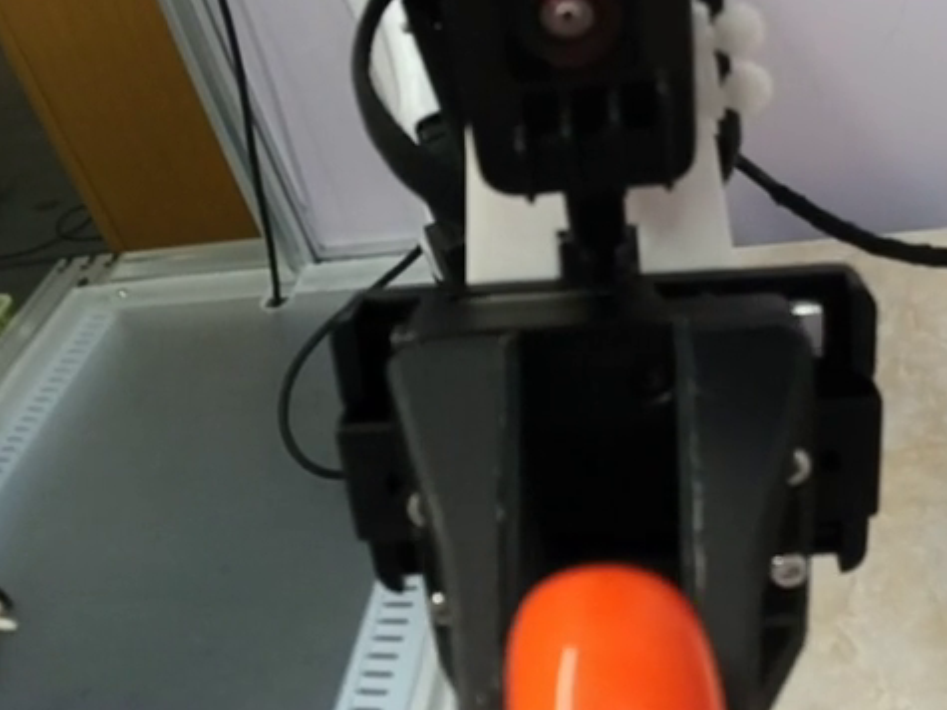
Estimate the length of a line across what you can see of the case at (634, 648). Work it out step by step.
Actual size: about 2.1 cm
Endpoints: (507, 648), (710, 648)
Size in pixels = 710 - 507 = 203 px
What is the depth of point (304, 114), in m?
0.77
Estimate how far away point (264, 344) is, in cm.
74.5
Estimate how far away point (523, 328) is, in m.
0.17
